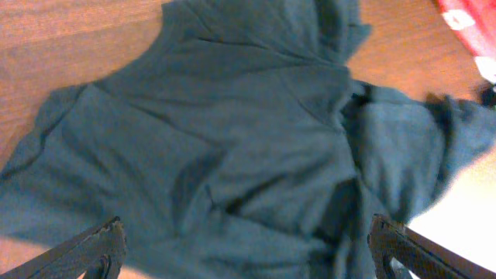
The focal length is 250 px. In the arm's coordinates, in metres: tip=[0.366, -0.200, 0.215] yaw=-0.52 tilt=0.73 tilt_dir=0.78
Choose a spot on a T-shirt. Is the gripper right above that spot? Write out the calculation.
T-shirt: at (245, 152)
Going straight down, the gripper lands at: (205, 209)
Error right in the image ≈ 0.048 m
Error up in the image ≈ 0.073 m
Image right, in the arm's axes = (cos(yaw), sin(yaw)) = (cos(-0.52), sin(-0.52)) = (0.868, -0.497)
Image up, in the arm's axes = (-sin(yaw), cos(yaw)) = (0.497, 0.868)
Move = error right × image right + error up × image up = 0.048 × (0.868, -0.497) + 0.073 × (0.497, 0.868) = (0.078, 0.040) m
Target = tip + move = (0.366, -0.200) + (0.078, 0.040) = (0.444, -0.160) m
Distance to move = √(0.078² + 0.040²) = 0.088 m
Lined up (within 0.02 m)? 0.088 ≥ 0.02, so no
